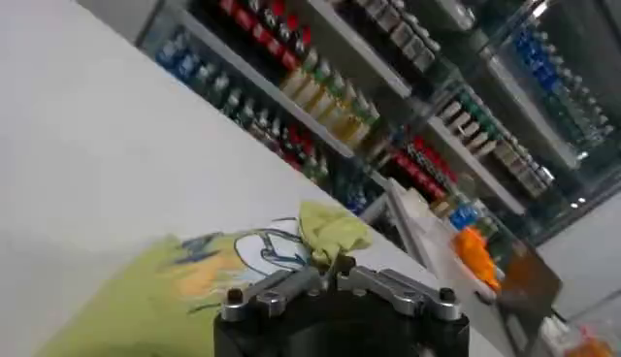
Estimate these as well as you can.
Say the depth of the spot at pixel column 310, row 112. The spot at pixel column 310, row 112 sits about 135.9 centimetres away.
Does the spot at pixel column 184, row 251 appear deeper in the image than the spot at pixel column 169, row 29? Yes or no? No.
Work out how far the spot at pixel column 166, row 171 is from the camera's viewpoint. 38.7 centimetres.
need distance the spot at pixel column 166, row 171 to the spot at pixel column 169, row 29 Close to 116.8 centimetres.
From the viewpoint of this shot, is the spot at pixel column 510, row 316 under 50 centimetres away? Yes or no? No.
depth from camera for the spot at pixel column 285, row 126 It's about 149.0 centimetres away.
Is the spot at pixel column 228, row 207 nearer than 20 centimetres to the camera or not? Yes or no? No.
